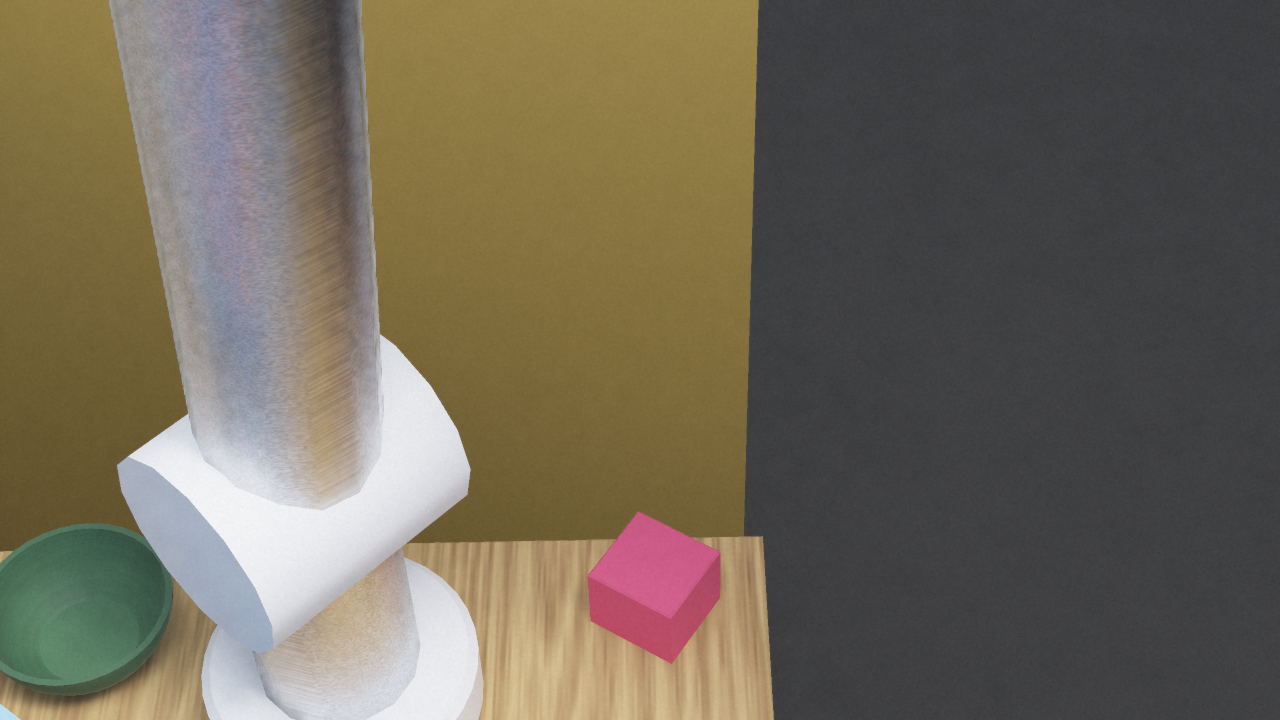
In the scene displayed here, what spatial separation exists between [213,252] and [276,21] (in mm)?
99

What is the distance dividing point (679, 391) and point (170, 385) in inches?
13.02

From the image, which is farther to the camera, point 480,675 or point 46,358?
point 46,358

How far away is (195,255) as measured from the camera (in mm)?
613

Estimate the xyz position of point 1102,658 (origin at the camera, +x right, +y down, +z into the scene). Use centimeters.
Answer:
(43.6, 28.1, 190.6)

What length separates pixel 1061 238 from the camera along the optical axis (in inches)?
89.40

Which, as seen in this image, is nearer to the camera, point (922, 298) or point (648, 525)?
point (648, 525)

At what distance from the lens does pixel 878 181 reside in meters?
2.34

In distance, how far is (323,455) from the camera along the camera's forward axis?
70.3 cm

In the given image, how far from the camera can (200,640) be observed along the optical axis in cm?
91.2

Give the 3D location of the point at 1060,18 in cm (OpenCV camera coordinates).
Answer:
(52.5, -42.6, 252.3)

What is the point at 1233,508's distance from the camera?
6.620 feet

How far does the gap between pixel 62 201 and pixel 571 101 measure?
31.0 cm

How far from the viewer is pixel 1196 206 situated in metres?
2.30

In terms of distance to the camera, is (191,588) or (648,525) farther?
(648,525)

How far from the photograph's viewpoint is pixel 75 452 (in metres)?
1.36

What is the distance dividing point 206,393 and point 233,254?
0.284ft

